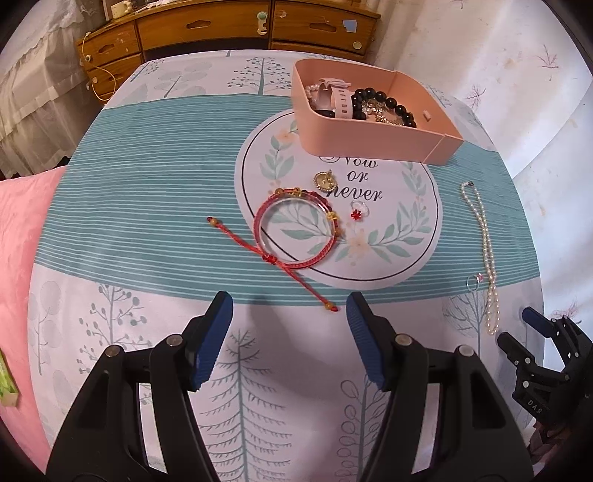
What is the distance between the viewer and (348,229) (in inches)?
6.65

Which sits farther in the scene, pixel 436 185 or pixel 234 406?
pixel 436 185

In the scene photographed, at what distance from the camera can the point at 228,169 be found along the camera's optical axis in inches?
7.05

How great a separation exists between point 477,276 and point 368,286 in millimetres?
130

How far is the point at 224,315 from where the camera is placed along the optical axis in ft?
0.335

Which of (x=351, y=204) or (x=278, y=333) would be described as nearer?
(x=278, y=333)

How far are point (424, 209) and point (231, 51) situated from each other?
14.62 inches

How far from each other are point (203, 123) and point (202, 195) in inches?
3.54

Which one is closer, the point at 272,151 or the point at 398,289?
the point at 398,289

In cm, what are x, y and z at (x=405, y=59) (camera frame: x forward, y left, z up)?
(37.5, -27.7, 42.0)

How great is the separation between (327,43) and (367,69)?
540mm

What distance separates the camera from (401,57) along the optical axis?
396mm

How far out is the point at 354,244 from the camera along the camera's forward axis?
16.5 cm

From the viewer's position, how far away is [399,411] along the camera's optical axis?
42 millimetres

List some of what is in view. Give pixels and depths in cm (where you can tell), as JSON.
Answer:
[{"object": "red flower ring", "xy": [357, 212]}, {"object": "gold pendant", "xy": [326, 181], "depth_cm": 18.1}, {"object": "wooden dresser", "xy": [222, 26]}, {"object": "pearl necklace", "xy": [486, 255]}, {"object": "pink-stone ring", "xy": [474, 281]}, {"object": "pink cushion", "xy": [18, 259]}]

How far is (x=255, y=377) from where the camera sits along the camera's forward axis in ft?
0.399

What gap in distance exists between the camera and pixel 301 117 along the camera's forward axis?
0.610ft

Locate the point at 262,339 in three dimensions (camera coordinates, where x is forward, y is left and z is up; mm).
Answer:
(132, 18, -67)
